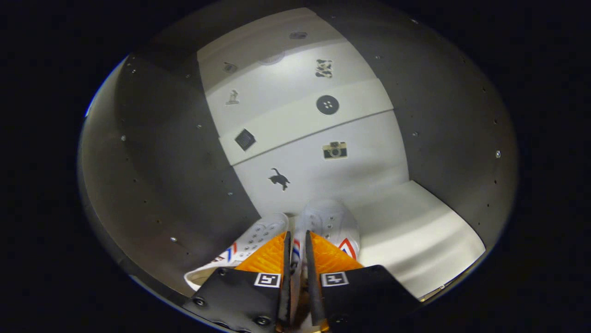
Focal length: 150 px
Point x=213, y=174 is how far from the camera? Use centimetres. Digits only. 22.7
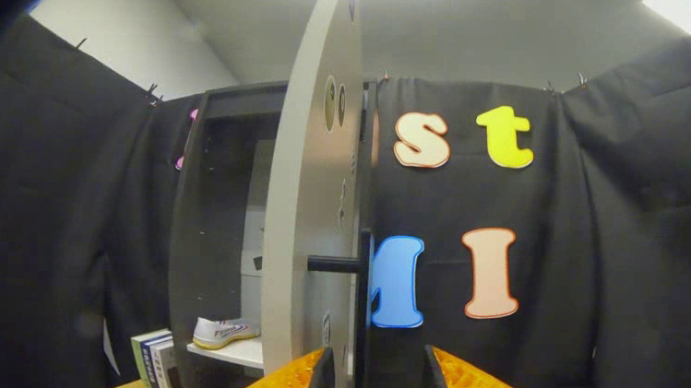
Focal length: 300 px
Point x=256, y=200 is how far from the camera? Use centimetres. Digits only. 79.1
